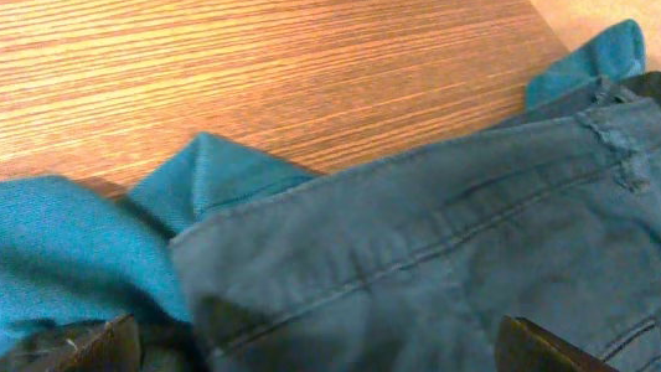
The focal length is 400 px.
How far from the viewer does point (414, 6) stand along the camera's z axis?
0.792 feet

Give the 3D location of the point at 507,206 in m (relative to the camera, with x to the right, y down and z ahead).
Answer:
(0.064, 0.007, 0.145)

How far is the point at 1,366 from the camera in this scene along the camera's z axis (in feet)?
0.358

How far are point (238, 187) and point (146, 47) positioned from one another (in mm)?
87

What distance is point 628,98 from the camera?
17.9 cm

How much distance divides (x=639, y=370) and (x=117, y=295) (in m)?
0.174

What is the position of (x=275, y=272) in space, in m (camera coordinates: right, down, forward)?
(-0.017, 0.027, 0.124)

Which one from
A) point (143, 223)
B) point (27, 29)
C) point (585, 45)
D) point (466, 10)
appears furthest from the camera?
point (466, 10)

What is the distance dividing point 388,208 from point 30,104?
14.6cm

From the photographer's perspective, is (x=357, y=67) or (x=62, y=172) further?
(x=357, y=67)

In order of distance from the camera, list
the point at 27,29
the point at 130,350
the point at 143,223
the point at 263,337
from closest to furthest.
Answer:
the point at 130,350 → the point at 263,337 → the point at 143,223 → the point at 27,29

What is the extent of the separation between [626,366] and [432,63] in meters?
0.164

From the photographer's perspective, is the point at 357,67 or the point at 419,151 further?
the point at 357,67

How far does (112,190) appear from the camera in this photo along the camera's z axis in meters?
0.153

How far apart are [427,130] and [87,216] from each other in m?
0.154

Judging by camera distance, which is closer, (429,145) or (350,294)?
(350,294)

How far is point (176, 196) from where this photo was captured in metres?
0.150

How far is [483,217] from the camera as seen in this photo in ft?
0.463

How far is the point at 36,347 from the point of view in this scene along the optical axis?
0.368 feet

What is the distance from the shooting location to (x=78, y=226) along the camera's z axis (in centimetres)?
13.3

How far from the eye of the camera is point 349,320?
0.120 metres

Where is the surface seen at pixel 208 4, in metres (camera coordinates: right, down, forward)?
(-0.061, -0.091, 0.201)

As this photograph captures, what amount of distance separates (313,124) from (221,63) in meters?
0.052
